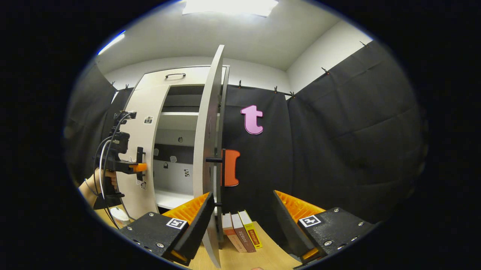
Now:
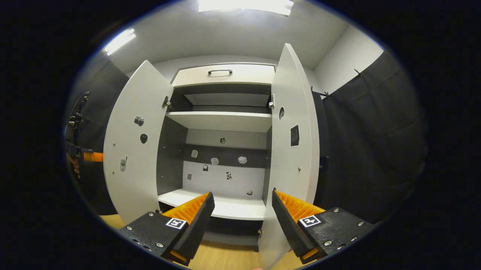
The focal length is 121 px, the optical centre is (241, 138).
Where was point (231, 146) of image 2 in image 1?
[187, 144]
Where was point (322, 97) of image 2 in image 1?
[287, 97]
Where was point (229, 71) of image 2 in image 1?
[183, 74]
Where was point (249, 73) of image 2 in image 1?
[200, 75]
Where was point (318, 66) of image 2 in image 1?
[291, 66]
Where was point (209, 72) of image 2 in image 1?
[167, 76]
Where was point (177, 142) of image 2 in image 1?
hidden
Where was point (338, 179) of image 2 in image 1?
[302, 178]
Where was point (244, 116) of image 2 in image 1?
[190, 116]
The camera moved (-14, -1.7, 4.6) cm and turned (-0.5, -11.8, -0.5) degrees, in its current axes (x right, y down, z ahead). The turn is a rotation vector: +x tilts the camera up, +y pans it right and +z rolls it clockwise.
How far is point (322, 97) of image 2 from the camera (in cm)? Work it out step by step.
Match in image 1: (287, 97)
Lens distortion: too large to triangulate
Estimated depth ≈ 112.3 cm
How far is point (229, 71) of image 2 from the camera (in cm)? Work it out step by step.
Match in image 1: (183, 74)
Lens distortion: too large to triangulate
Estimated depth ≈ 50.9 cm
